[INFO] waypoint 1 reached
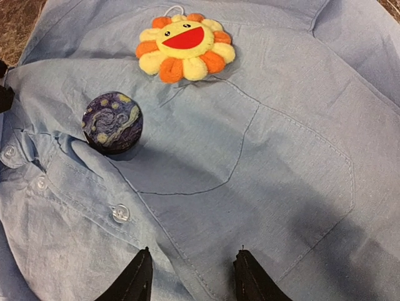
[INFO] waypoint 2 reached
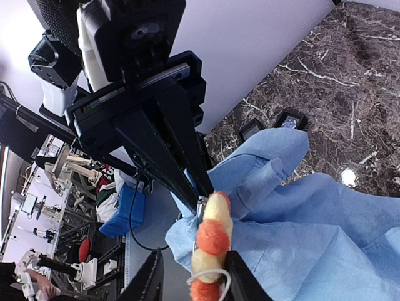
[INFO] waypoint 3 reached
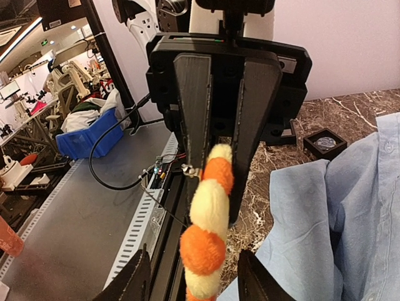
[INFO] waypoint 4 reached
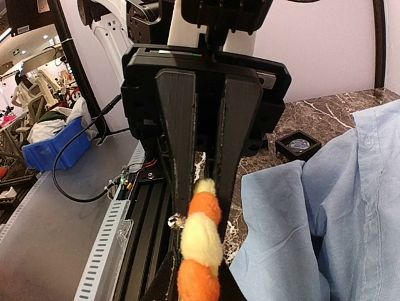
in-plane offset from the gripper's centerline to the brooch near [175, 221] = Left by 1 cm / up by 3 cm.
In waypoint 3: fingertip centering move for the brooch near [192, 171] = Left by 0 cm / up by 4 cm.
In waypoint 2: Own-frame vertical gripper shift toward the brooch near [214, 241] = Up.
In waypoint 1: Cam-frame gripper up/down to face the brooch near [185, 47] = Up.
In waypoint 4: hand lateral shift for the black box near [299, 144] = Right by 21 cm.
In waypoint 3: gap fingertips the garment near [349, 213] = 18 cm.
